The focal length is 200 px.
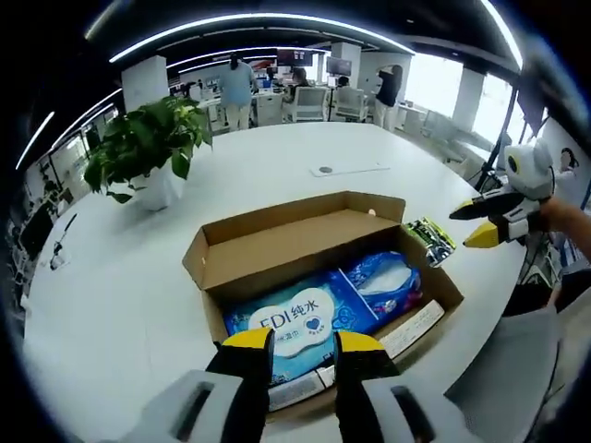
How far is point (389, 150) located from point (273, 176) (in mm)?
546

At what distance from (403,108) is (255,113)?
316.8 centimetres

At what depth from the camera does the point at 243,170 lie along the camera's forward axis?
1.792ft

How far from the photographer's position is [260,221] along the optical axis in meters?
0.344

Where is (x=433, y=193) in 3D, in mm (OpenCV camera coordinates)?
(420, -154, 521)

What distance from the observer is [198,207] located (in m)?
0.425

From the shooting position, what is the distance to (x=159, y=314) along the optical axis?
24.3 centimetres

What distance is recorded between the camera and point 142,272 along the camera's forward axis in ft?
0.955

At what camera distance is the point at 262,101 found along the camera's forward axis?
90.30 inches

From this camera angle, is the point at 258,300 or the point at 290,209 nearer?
the point at 258,300

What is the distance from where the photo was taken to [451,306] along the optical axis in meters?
0.203

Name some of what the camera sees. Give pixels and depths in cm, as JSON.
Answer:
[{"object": "white round desk", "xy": [138, 277], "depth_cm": 28.3}]

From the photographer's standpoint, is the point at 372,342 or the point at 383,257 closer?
the point at 372,342

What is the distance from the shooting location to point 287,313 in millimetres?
227

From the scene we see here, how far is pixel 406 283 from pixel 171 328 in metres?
0.360

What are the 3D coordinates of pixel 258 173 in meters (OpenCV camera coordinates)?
(-0.134, -0.192, 0.529)

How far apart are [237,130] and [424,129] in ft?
12.218

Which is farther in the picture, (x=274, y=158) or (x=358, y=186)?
(x=274, y=158)
